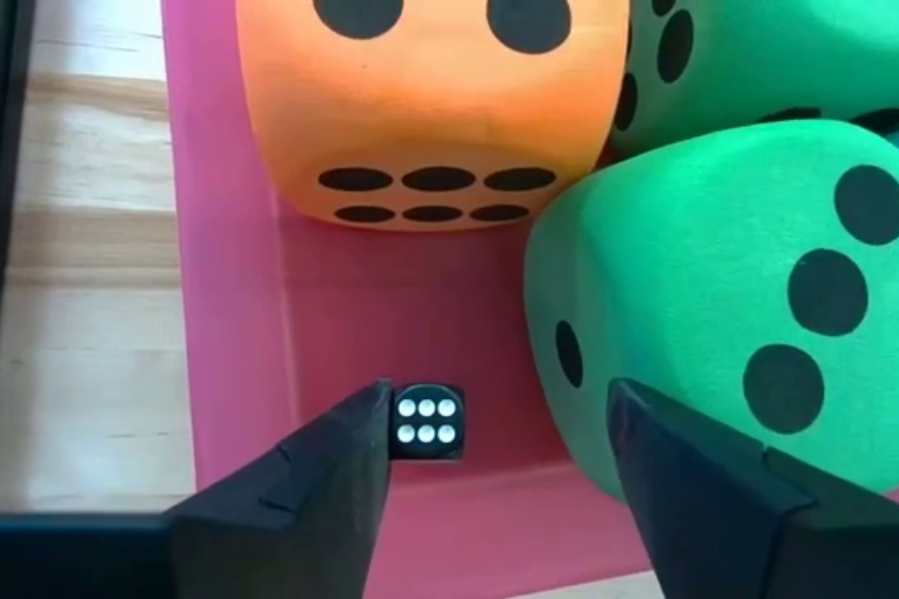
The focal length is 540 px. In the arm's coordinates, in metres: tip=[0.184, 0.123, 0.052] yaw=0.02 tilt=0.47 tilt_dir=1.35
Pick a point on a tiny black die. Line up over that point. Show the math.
Tiny black die: at (418, 436)
Going straight down, the gripper lands at: (462, 385)
Error right in the image ≈ -0.018 m
Error up in the image ≈ -0.007 m
Image right, in the arm's axes = (cos(yaw), sin(yaw)) = (cos(0.02), sin(0.02)) = (1.000, 0.020)
Image up, in the arm's axes = (-sin(yaw), cos(yaw)) = (-0.020, 1.000)
Move = error right · image right + error up · image up = -0.018 · (1.000, 0.020) + (-0.007) · (-0.020, 1.000) = (-0.018, -0.007) m
Target = tip + move = (0.184, 0.123) + (-0.018, -0.007) = (0.166, 0.116) m
Length of the move = √((-0.018)² + (-0.007)²) = 0.019 m
Lined up before moving (within 0.02 m)? 0.019 < 0.02, so yes
